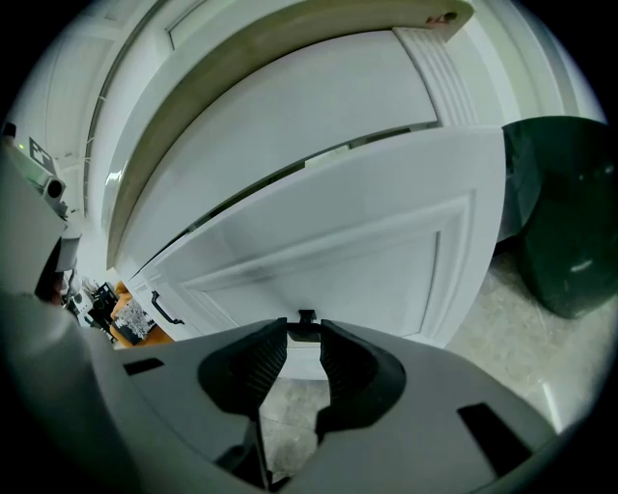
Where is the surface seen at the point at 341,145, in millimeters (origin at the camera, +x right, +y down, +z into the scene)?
(25, -79, 95)

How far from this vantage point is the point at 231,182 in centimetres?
11.7

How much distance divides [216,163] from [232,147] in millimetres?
22

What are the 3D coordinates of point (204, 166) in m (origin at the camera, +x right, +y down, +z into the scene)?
(-0.098, -0.079, 0.110)

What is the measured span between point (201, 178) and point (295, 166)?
9.5cm

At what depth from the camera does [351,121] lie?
83 millimetres

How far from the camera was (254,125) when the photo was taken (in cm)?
9.1

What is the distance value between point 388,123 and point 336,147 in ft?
0.14

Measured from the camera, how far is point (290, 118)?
0.09 m

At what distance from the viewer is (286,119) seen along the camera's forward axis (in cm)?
8.7

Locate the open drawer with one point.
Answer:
(339, 241)

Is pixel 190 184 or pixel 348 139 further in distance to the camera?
pixel 190 184

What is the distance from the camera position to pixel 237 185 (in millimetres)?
118

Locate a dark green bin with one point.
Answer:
[565, 222]

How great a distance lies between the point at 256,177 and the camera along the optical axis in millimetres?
113

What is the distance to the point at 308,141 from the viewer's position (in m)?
0.10
